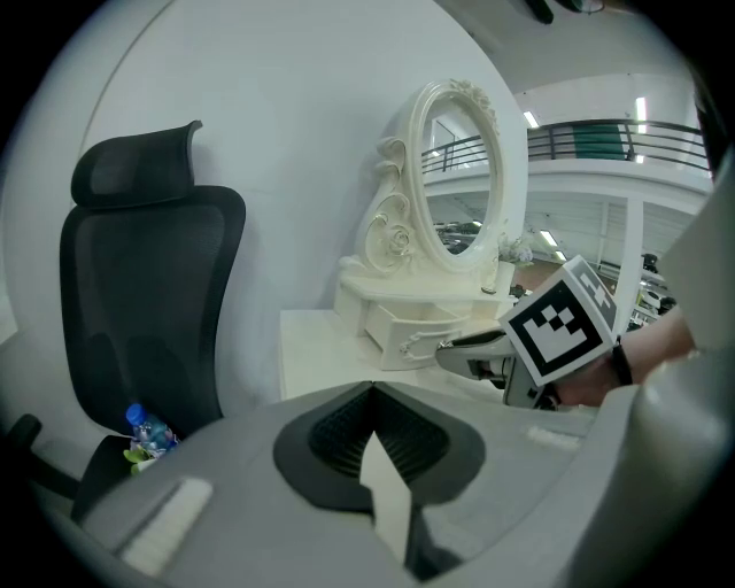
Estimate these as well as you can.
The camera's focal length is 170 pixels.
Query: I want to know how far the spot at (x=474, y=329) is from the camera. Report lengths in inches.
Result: 18.5 inches.
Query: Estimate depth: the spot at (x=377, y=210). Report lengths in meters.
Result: 0.352 meters.
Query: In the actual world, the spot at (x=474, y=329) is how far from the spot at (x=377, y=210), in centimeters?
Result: 42.9 centimeters.
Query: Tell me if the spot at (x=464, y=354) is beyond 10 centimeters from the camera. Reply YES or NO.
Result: YES.
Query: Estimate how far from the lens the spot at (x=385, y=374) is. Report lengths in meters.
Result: 0.229 meters.
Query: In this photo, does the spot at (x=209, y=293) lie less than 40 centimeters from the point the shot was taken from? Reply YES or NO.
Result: YES.
